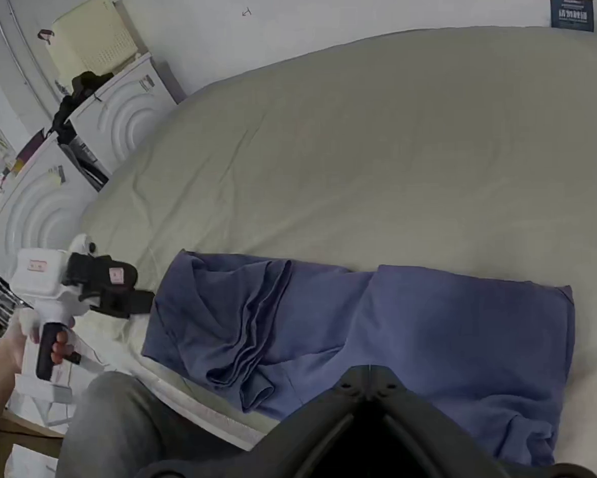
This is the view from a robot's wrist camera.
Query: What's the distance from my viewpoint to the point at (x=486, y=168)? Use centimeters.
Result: 29
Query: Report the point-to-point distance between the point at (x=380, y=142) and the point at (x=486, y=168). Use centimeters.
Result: 16
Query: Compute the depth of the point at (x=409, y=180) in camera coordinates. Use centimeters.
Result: 33
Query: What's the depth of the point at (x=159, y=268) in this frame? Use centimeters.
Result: 46
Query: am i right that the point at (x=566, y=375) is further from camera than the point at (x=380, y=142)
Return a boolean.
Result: false
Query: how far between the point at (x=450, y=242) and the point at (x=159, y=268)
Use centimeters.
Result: 43
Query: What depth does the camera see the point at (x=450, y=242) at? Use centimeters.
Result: 26
